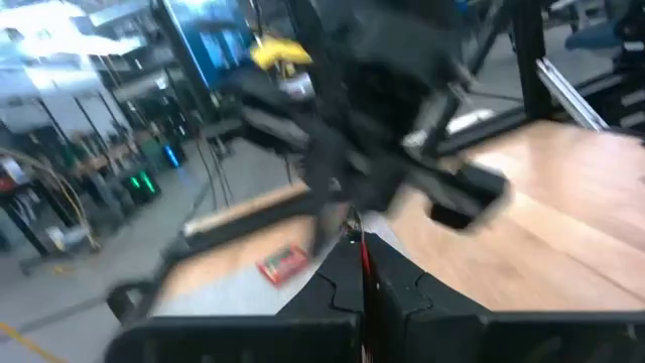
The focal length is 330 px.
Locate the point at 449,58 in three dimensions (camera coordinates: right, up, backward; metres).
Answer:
(0.067, 0.068, -0.175)

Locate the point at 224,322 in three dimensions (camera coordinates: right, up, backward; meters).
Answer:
(-0.011, -0.015, -0.035)

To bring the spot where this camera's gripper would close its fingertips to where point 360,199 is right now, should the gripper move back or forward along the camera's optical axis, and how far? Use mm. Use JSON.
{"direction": "forward", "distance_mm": 89}

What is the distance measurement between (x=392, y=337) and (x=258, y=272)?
1.381 ft

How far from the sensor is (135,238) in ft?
11.287

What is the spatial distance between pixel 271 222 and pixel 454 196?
0.418 meters

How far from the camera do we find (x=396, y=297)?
0.064 m

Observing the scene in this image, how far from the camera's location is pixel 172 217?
3.660 meters

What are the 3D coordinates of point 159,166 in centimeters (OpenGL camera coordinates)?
(-253.4, 27.6, -497.0)

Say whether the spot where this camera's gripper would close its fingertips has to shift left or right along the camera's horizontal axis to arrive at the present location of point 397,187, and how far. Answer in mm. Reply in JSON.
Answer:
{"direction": "right", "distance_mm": 34}

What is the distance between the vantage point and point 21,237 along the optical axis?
3.858 metres

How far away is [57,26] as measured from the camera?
13.576 ft

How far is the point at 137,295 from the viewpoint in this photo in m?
0.490

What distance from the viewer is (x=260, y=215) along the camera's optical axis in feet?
2.017

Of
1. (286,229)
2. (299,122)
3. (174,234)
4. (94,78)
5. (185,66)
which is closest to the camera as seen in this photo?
(299,122)

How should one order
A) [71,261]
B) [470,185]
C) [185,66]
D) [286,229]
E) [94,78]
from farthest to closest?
1. [94,78]
2. [71,261]
3. [185,66]
4. [286,229]
5. [470,185]

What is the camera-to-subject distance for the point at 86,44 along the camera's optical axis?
4330 mm

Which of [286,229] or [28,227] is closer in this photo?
[286,229]

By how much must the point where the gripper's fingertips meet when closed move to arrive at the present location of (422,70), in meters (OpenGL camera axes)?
(0.042, 0.080, -0.062)

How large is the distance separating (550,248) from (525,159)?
21.2cm

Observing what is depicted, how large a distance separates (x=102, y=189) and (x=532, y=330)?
181.41 inches

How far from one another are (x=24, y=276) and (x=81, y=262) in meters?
0.792

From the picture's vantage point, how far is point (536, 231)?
1.134 feet

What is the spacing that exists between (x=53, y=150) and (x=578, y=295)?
4.879 metres

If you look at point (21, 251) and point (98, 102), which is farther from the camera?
point (98, 102)

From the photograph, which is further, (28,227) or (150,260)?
(28,227)

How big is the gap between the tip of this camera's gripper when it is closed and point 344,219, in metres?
0.087
